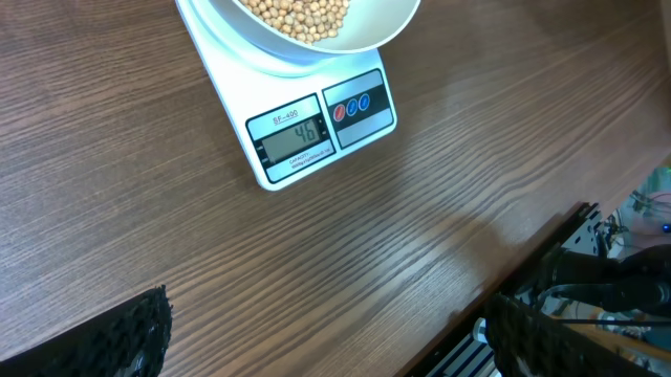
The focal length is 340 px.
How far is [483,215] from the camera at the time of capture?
0.423 m

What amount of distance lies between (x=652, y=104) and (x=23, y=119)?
3.032 ft

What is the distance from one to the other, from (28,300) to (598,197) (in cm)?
72.2

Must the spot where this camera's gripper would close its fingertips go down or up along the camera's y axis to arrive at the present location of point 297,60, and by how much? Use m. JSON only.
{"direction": "up", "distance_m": 0.127}

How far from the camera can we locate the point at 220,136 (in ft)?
0.885

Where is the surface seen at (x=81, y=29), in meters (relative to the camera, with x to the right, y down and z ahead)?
(-0.170, -0.107, 0.225)

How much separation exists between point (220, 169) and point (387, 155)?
16.5cm

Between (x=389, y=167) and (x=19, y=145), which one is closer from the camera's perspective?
(x=19, y=145)

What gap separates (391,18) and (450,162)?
0.656 ft

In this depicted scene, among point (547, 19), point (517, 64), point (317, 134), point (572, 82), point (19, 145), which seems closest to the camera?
point (19, 145)

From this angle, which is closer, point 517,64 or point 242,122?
point 242,122

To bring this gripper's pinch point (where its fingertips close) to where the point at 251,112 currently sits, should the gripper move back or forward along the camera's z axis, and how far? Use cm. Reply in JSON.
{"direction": "forward", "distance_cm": 16.3}

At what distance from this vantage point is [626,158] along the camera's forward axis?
602 mm

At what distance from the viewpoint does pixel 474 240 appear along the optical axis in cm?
41.7

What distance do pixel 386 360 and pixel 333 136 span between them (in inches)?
9.46

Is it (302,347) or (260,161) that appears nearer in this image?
(260,161)

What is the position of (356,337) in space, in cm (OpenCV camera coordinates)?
(2.1, 14.8, 33.8)

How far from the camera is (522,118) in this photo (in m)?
0.456

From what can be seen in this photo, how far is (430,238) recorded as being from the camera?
0.381 metres

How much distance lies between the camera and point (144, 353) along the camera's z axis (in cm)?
8.4

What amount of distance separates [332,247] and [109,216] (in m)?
0.181

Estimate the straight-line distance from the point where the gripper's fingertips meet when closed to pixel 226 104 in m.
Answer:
0.201

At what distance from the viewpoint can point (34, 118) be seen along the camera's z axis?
215 mm

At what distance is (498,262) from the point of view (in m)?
0.440

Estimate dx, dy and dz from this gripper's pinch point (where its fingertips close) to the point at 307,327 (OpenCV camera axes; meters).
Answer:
(-0.025, 0.093, 0.216)

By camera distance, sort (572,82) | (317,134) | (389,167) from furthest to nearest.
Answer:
(572,82) > (389,167) > (317,134)

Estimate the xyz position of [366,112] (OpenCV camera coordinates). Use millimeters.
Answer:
(28, -71, 314)
